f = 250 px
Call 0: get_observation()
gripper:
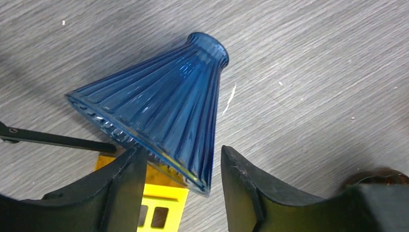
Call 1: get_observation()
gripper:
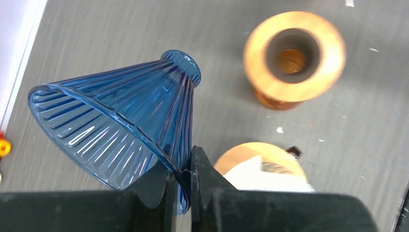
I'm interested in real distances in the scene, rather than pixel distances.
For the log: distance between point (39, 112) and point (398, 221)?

0.473 meters

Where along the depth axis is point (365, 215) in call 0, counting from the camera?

0.035 meters

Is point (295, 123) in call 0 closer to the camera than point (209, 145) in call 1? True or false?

True

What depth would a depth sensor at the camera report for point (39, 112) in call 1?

0.129 meters

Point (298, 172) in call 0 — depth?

0.229 meters

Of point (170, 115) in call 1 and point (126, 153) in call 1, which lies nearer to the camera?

Point (170, 115) in call 1

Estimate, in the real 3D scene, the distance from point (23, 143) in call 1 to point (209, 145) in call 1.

0.378 meters

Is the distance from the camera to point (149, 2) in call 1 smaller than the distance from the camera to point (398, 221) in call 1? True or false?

False

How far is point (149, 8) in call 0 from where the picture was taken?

0.164 meters

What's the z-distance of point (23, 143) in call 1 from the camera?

0.485 meters

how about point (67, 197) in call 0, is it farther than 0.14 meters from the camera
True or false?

False

